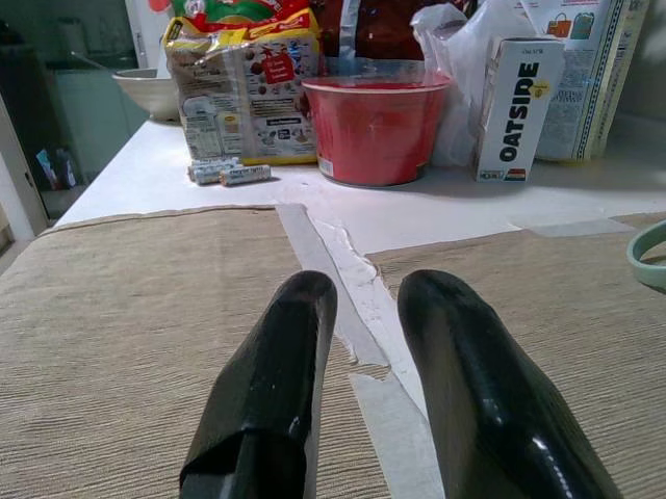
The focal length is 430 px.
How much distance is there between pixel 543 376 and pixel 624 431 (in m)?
0.111

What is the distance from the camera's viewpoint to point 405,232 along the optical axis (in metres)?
0.292

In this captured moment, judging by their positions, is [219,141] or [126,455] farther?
[219,141]

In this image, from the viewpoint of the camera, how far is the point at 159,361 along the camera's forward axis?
180mm

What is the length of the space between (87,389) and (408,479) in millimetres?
126

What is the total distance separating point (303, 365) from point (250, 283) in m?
0.177

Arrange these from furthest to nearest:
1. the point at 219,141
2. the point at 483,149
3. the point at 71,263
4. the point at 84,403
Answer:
the point at 219,141
the point at 483,149
the point at 71,263
the point at 84,403

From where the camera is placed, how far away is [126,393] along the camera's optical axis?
0.164 m

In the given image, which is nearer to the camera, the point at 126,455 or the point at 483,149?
the point at 126,455

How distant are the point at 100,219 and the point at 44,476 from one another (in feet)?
0.709

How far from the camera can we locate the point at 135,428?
0.488ft

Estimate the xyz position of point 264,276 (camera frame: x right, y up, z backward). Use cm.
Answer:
(-4.1, -1.6, -24.3)

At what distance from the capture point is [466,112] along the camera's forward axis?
0.356 metres

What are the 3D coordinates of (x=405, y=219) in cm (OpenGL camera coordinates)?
(5.1, 2.1, -31.2)

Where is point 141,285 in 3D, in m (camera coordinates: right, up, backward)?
(-0.108, -0.021, -0.234)

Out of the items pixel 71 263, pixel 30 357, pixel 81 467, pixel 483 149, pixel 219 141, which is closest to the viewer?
pixel 81 467

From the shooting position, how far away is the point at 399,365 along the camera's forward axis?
17.7 centimetres

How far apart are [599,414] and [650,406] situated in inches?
0.82

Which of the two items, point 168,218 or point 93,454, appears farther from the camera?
point 168,218

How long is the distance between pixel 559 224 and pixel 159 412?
27.4cm

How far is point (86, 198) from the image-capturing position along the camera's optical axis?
14.21 inches

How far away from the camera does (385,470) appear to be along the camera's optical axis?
0.134 meters

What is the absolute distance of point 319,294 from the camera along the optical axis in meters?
0.089
